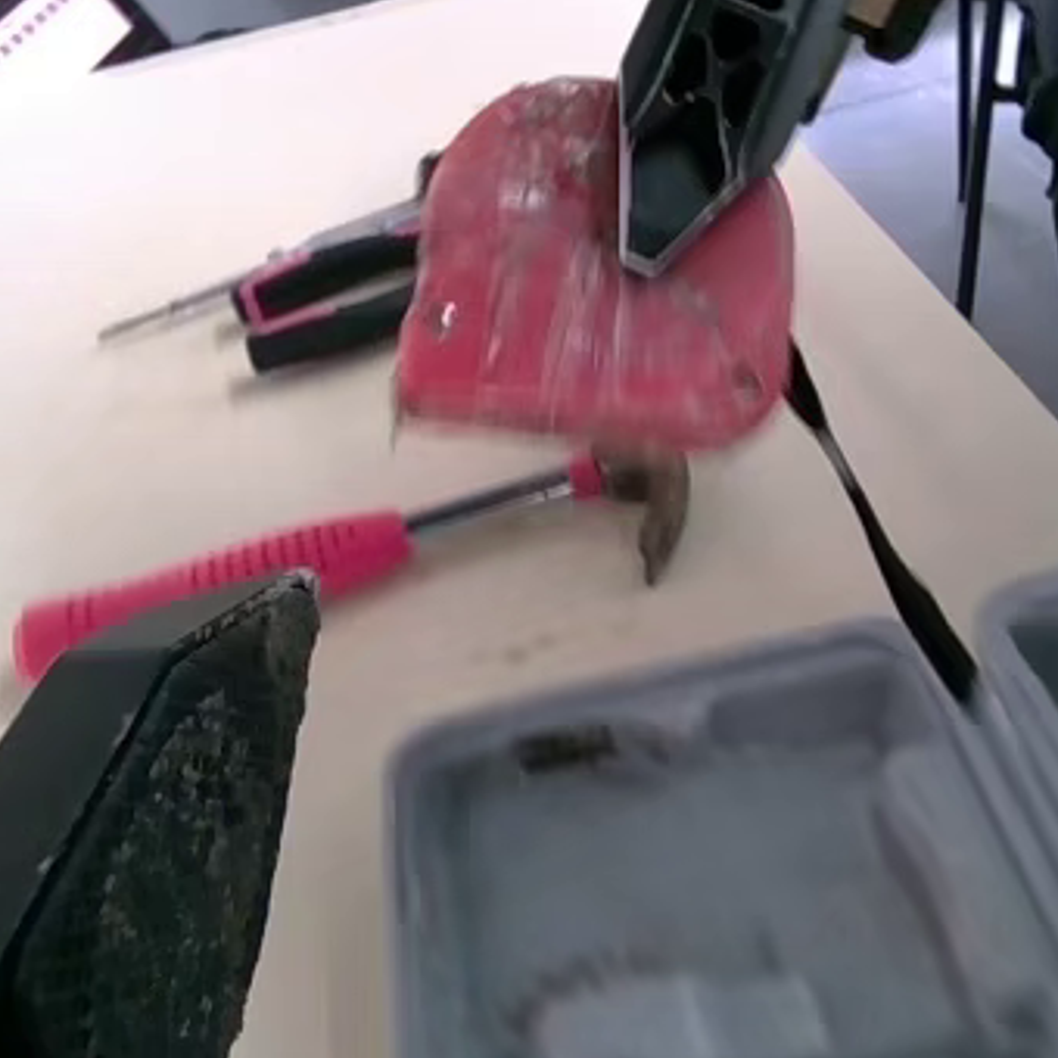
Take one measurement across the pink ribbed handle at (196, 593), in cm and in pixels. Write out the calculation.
True span ≈ 9.9 cm
Opposite edges: (13, 643), (409, 536)
Apparent span = √((409 - 13)² + (643 - 536)²) = 410 px
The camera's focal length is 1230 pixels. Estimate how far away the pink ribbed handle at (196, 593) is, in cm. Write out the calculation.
Depth = focal length × true span / apparent span = 1230 × 9.9 / 410 = 29.7 cm
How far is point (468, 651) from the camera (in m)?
0.286
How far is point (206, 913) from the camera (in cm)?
7.4
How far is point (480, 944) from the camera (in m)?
0.218
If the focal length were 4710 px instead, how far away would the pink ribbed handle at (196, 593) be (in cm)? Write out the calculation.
Depth = focal length × true span / apparent span = 4710 × 9.9 / 410 = 113.7 cm
